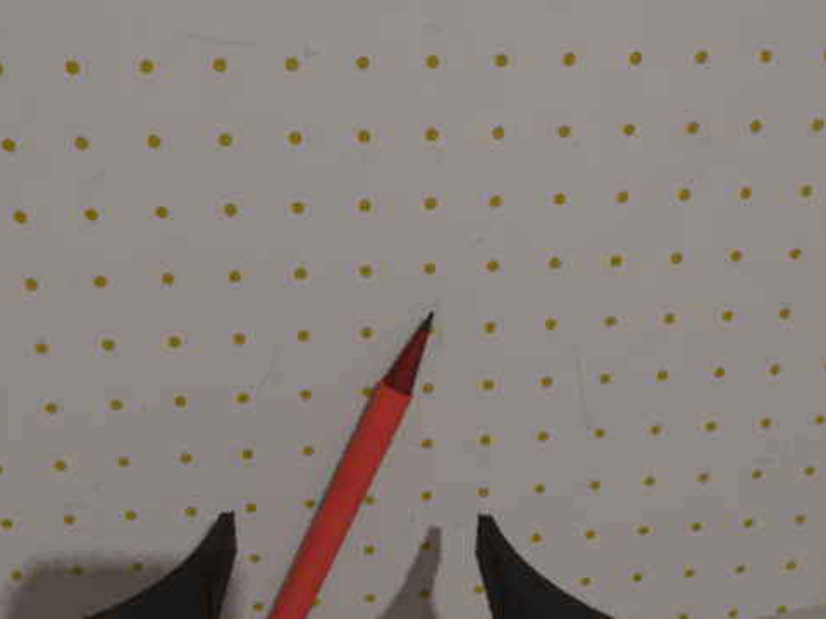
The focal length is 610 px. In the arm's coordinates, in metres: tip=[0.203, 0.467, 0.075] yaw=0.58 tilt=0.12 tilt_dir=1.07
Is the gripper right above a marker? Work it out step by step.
Marker: pixel (351, 480)
Spot straight below the gripper: (351, 506)
Gap right in the image ≈ 0.000 m
Gap up in the image ≈ 0.008 m
Image right, in the arm's axes = (cos(yaw), sin(yaw)) = (cos(0.58), sin(0.58)) = (0.836, 0.548)
Image up, in the arm's axes = (-sin(yaw), cos(yaw)) = (-0.548, 0.836)
Move = gap right · image right + gap up · image up = 0.000 · (0.836, 0.548) + 0.008 · (-0.548, 0.836) = (-0.004, 0.007) m
New position = tip + move = (0.203, 0.467) + (-0.004, 0.007) = (0.199, 0.474) m
Length of the move = √((-0.004)² + 0.007²) = 0.008 m
Lined up (within 0.02 m)? 0.008 < 0.02, so yes
